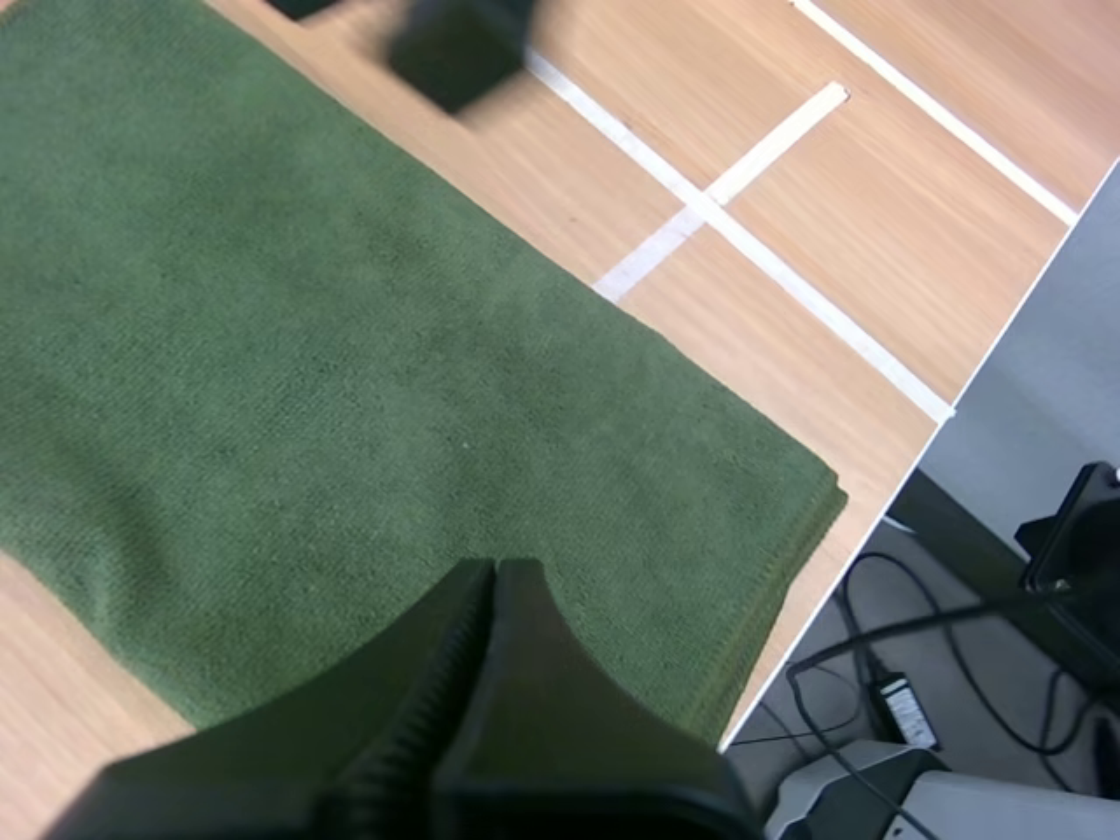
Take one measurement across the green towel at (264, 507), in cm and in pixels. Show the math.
Real size ≈ 20.0 cm
Endpoints: (141, 676), (481, 211)
Apparent size = √((481 − 141)² + (676 − 211)²) = 576 px
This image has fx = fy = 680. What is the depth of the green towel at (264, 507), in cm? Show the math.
Depth = focal length × real size ÷ apparent size = 680 × 20.0 ÷ 576 = 23.6 cm
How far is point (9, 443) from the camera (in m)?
0.216
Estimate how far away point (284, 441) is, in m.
0.235
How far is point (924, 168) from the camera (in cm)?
35.7
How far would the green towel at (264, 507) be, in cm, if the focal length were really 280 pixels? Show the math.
Depth = focal length × real size ÷ apparent size = 280 × 20.0 ÷ 576 = 9.7 cm
